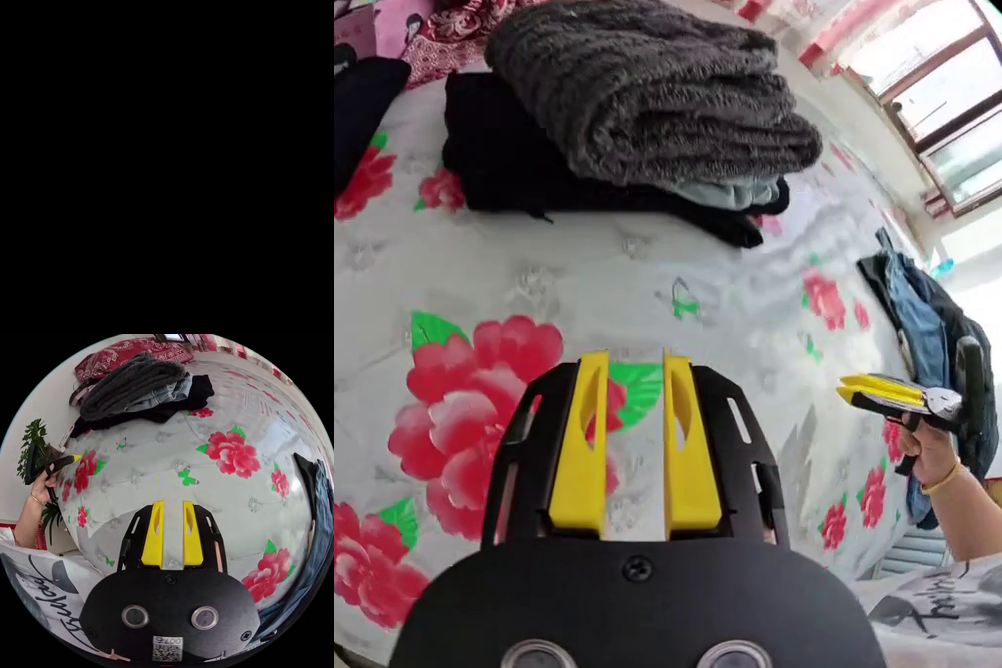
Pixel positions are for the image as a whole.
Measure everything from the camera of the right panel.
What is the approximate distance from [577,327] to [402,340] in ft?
0.509

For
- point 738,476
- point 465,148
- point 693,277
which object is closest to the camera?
point 738,476

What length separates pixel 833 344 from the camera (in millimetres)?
425

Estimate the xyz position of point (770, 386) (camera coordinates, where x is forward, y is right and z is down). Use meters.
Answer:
(0.323, 0.127, 0.063)

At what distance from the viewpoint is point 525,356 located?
0.206m

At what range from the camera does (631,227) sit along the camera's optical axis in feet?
0.981

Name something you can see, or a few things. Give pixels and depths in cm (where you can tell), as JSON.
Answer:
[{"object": "window", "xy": [981, 121]}, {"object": "bed", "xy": [716, 307], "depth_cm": 31.8}, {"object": "gray wool pants", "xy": [659, 93]}]

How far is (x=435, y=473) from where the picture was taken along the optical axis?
14.3 centimetres

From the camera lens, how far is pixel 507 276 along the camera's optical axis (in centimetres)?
21.7

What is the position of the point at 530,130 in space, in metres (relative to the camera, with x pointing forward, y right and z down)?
(0.197, -0.123, -0.194)

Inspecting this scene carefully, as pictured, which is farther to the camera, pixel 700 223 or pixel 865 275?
pixel 865 275

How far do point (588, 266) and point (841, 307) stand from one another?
467mm

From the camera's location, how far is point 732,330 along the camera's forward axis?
31.9 centimetres

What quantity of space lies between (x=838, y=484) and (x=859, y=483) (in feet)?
0.267

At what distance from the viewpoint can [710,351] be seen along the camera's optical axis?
0.295 metres

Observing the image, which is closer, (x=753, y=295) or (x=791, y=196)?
(x=753, y=295)

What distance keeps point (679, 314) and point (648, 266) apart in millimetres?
61

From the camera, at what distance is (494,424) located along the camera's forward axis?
0.587ft
